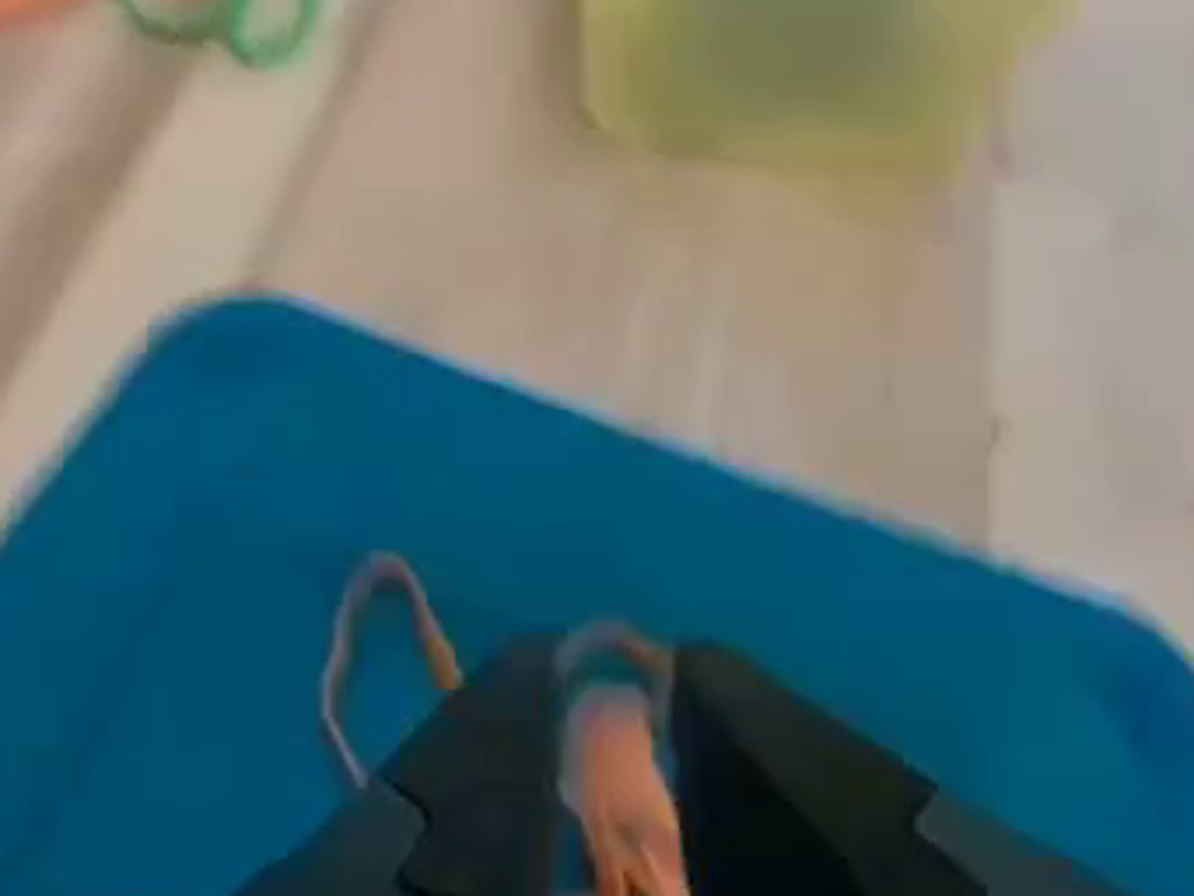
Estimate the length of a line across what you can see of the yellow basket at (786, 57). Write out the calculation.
Physical size: about 11.7 cm
Edge pixels: (582, 10), (1055, 10)
Apparent size = 1055 - 582 = 473 px
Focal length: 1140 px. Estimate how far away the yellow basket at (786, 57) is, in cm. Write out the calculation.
Depth = focal length * physical size / apparent size = 1140 * 11.7 / 473 = 28.2 cm
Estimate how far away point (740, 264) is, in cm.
30.3
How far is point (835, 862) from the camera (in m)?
0.066
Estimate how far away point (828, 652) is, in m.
0.218
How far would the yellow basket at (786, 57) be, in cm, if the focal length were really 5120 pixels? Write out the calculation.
Depth = focal length * physical size / apparent size = 5120 * 11.7 / 473 = 126.6 cm
